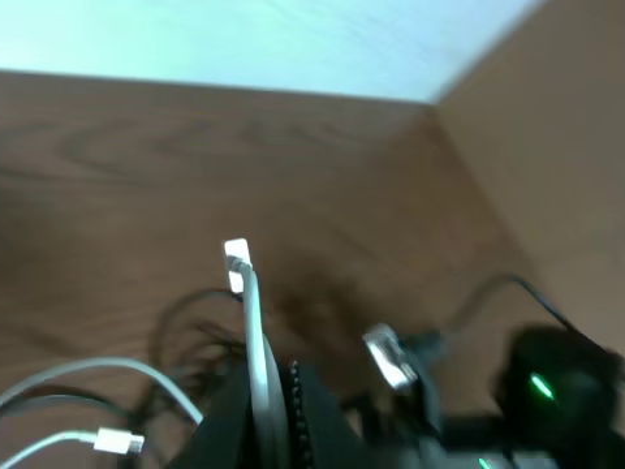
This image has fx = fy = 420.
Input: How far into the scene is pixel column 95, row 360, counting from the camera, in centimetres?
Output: About 33.3 centimetres.
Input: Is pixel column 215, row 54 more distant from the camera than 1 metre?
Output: No.
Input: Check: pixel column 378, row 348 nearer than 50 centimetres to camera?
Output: Yes.
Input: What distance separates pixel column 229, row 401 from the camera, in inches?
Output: I'd say 2.9 inches.
